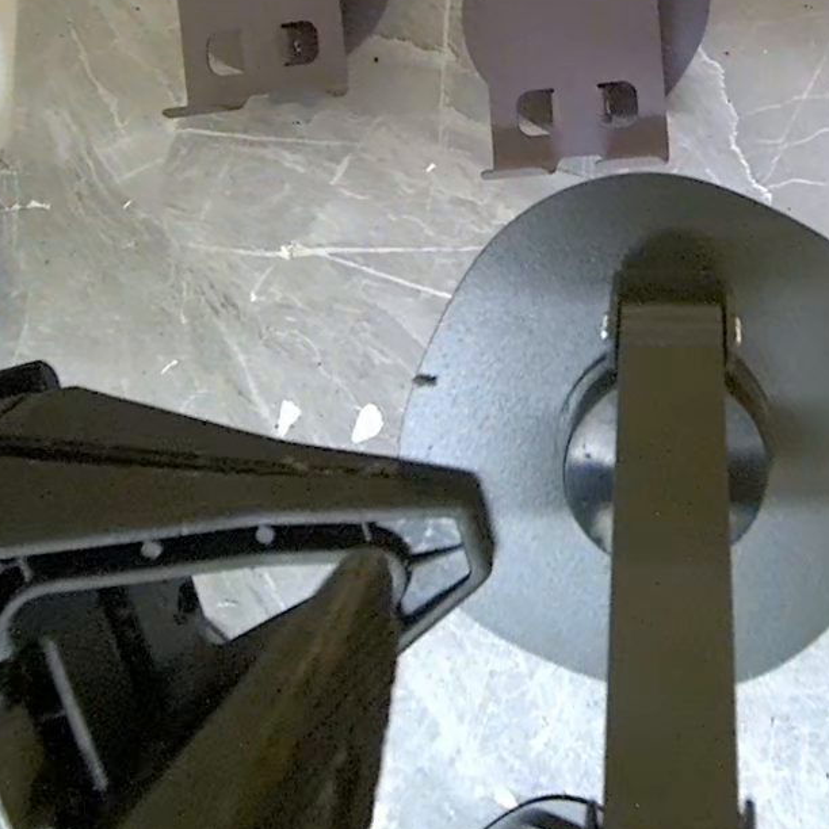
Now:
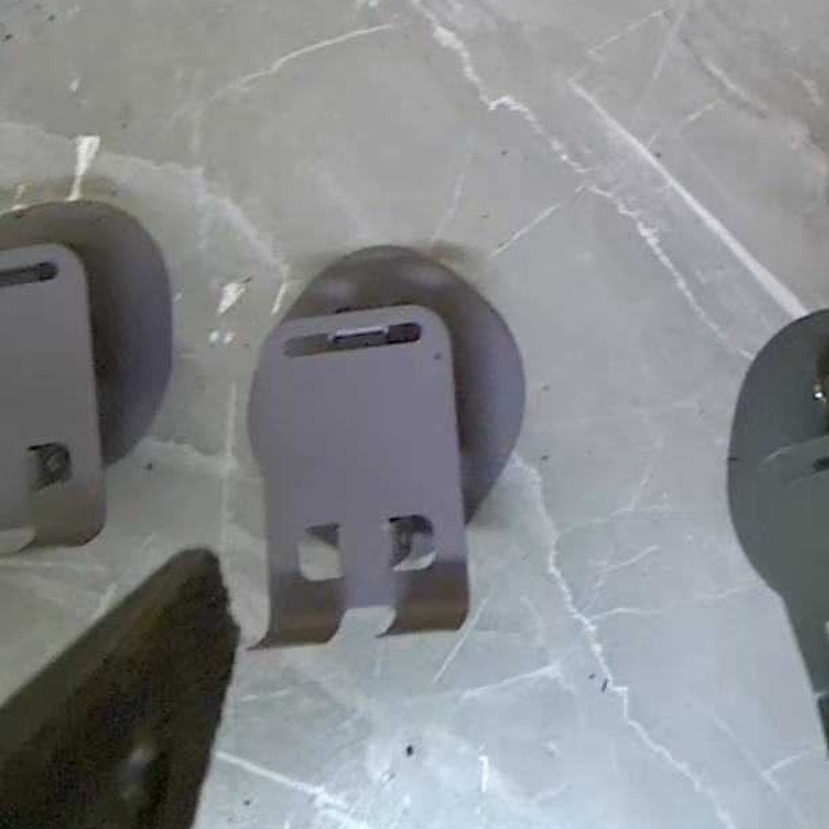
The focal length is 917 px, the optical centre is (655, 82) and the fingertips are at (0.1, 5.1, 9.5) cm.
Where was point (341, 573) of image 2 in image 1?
[555, 129]
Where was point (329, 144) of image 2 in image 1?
out of view
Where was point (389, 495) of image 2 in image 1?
[598, 63]
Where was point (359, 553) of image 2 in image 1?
[571, 113]
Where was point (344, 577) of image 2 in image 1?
[558, 133]
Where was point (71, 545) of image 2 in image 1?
[320, 104]
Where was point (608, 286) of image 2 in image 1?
out of view
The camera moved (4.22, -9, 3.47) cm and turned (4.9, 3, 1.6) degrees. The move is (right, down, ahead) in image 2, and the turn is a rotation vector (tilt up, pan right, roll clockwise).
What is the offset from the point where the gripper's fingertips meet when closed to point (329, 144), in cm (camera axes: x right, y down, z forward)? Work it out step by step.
Match in image 1: out of view, so can't triangulate
Estimated depth: about 30.0 cm
Right of the camera = (x - centre x) * depth / focal length = (329 - 655) * 30.0 / 917 = -10.7 cm
Down from the camera = (y - centre y) * depth / focal length = (144 - 82) * 30.0 / 917 = 2.0 cm
From the fingertips = (right, down, depth) - fingertips = (-10.7, 2.0, 30.0) - (0.1, 5.1, 9.5) = (-10.8, -3.1, 20.5) cm
Would the fingertips close on that exact spot? no
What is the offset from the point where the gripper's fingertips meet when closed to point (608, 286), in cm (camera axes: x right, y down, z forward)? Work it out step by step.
Match in image 1: out of view, so can't triangulate
Estimated depth: about 28.6 cm
Right of the camera: about -1.5 cm
Down from the camera: about 5.9 cm
From the fingertips = (right, down, depth) - fingertips = (-1.5, 5.9, 28.6) - (0.1, 5.1, 9.5) = (-1.6, 0.8, 19.1) cm
Would the fingertips close on that exact spot? no
